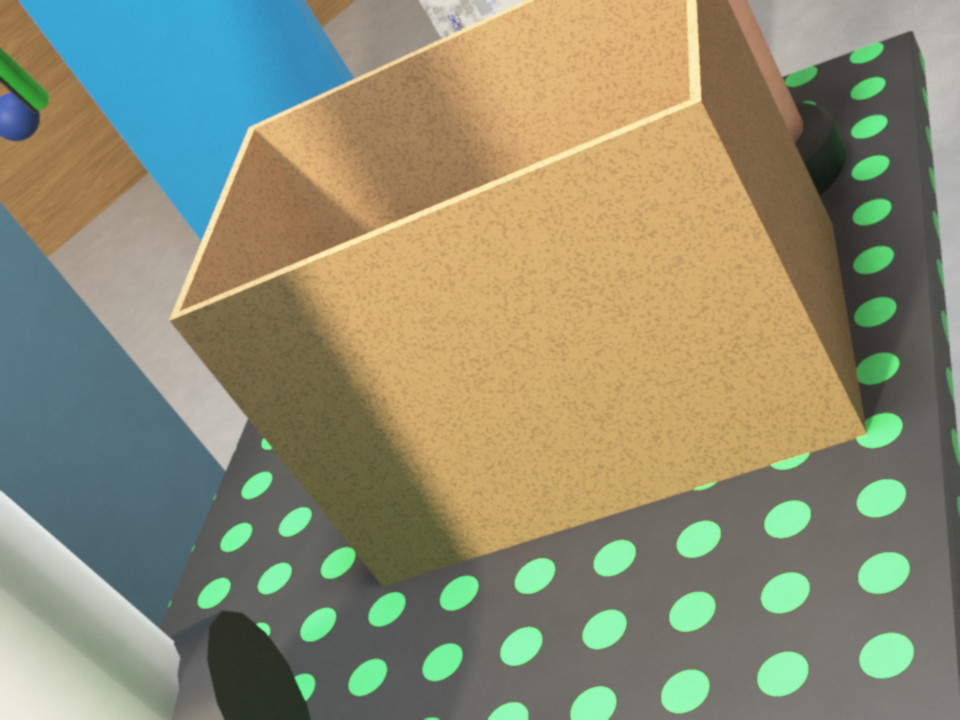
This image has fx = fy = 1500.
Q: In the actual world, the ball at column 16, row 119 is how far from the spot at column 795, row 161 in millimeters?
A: Approx. 460 millimetres.
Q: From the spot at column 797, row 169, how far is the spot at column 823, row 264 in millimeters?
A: Approx. 67 millimetres.
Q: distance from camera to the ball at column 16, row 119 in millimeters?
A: Approx. 879 millimetres.
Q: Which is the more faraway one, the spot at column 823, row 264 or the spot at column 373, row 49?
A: The spot at column 373, row 49.
